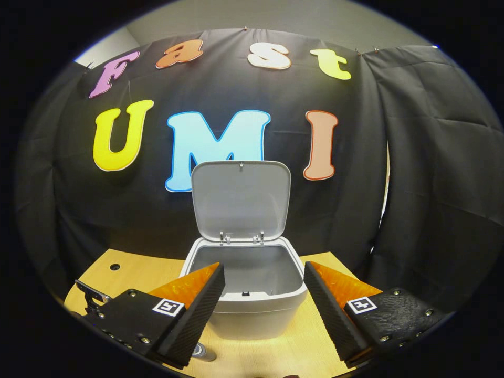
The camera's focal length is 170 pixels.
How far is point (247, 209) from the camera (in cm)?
32.5
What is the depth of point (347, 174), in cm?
64.7
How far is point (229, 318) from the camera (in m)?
0.205
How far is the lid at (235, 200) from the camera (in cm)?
32.7
